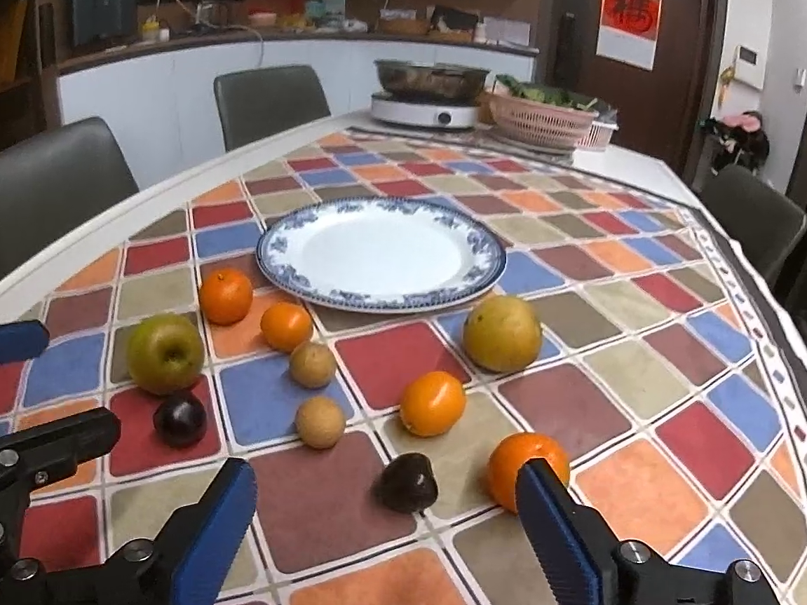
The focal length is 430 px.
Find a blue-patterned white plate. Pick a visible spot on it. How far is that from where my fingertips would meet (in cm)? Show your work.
Where the fingertips would meet: at (389, 464), depth ≈ 12.9 cm
Blue-patterned white plate: at (388, 256), depth ≈ 37.5 cm
Forward = object depth − fingertip depth = 37.5 − 12.9 = 24.6 cm
Right of the fingertips ≈ 0.1 cm
Down from the fingertips ≈ -11.5 cm
Straight-line distance = √(forward² + right² + down²) = √(24.6² + 0.1² + (-11.5)²) = 27.2 cm
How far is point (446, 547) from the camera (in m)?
0.178
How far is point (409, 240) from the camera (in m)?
0.400
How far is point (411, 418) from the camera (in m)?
0.216
